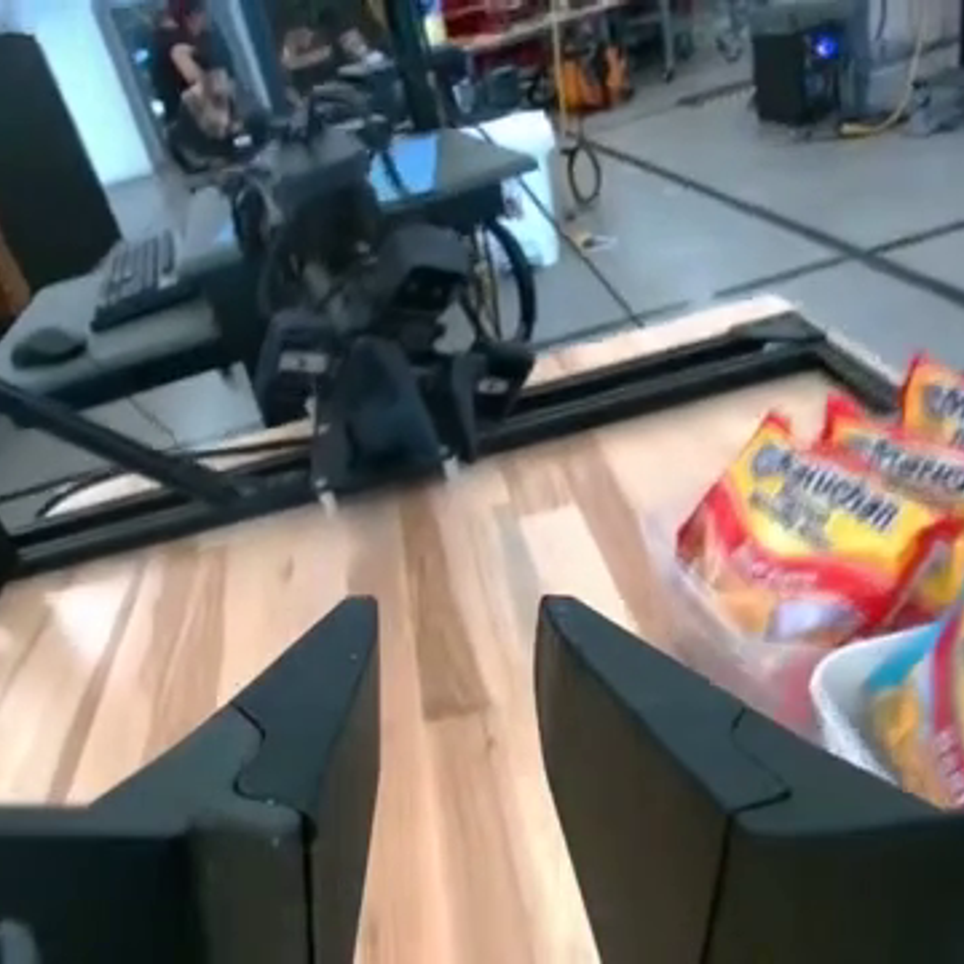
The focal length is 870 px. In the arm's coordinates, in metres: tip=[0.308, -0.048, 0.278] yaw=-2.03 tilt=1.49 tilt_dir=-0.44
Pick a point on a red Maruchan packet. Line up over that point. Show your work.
Red Maruchan packet: at (810, 544)
Where the gripper would land: below the image
Offset right in the image ≈ 0.152 m
Offset up in the image ≈ 0.266 m
Image right, in the arm's axes = (cos(yaw), sin(yaw)) = (cos(-2.03), sin(-2.03)) = (-0.443, -0.896)
Image up, in the arm's axes = (-sin(yaw), cos(yaw)) = (0.896, -0.443)
Move = offset right * image right + offset up * image up = 0.152 * (-0.443, -0.896) + 0.266 * (0.896, -0.443) = (0.171, -0.254) m
New position = tip + move = (0.308, -0.048) + (0.171, -0.254) = (0.479, -0.302) m
Length of the move = sqrt(0.171^2 + (-0.254)^2) = 0.306 m
Lined up before the move (within 0.02 m)? 0.306 >= 0.02, so no
